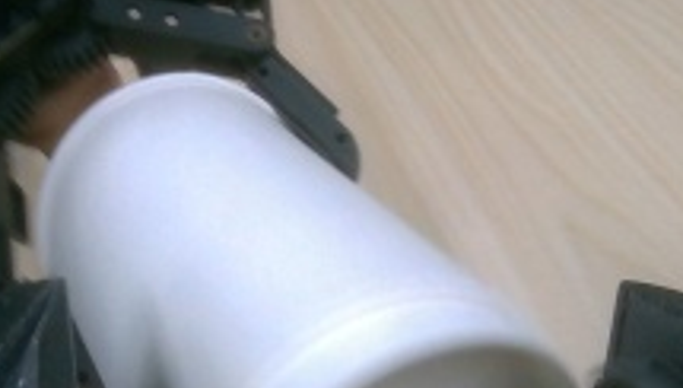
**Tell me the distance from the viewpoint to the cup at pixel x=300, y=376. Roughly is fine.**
4 inches.

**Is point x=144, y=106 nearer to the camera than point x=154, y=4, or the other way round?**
Point x=144, y=106.

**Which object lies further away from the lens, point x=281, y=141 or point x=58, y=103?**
Point x=58, y=103.

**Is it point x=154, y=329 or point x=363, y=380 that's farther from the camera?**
Point x=154, y=329.

